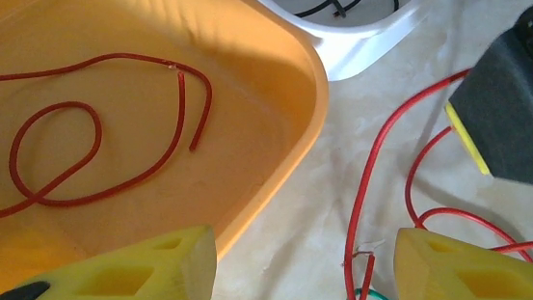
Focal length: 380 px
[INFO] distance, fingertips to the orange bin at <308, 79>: 10.1 cm
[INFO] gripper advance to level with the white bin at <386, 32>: 13.1 cm
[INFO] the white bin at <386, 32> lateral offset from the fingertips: 4.3 cm right
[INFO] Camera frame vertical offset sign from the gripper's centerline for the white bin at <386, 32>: up
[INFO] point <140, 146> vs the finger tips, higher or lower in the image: higher
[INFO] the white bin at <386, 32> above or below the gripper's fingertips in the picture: above
